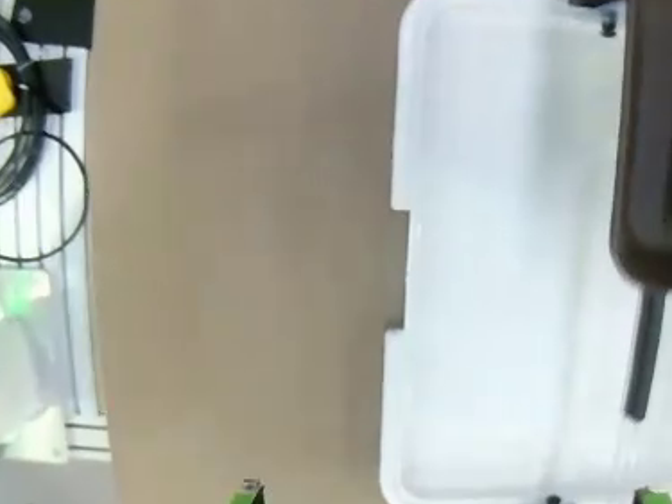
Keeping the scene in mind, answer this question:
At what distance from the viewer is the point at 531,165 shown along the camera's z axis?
0.502 m

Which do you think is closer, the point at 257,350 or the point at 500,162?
the point at 500,162

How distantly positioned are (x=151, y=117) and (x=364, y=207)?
0.190 m

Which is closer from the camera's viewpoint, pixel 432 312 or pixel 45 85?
pixel 432 312

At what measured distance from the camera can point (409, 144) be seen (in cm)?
48.7

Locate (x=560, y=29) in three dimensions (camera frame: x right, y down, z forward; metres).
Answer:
(0.171, -0.180, 0.474)

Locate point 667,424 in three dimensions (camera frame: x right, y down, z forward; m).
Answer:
(0.314, 0.160, 0.546)

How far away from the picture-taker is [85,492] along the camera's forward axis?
1604mm

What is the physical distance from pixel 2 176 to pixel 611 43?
624mm

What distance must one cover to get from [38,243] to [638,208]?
0.621m

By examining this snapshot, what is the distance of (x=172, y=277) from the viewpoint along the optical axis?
540 millimetres

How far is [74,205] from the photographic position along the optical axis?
0.675m

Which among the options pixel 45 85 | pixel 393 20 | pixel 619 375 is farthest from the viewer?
pixel 45 85

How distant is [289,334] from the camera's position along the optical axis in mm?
547

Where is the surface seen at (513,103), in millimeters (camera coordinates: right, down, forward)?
(137, -119, 492)

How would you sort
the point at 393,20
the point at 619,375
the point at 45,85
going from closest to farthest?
the point at 393,20 → the point at 619,375 → the point at 45,85

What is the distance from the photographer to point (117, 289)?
21.43 inches

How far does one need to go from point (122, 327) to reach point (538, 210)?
14.44 inches

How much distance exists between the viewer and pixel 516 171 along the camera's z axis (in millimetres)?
503

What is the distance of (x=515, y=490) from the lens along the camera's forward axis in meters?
0.550

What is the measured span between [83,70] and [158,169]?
0.696 feet

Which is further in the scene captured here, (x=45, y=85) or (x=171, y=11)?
(x=45, y=85)

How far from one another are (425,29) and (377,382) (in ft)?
0.967
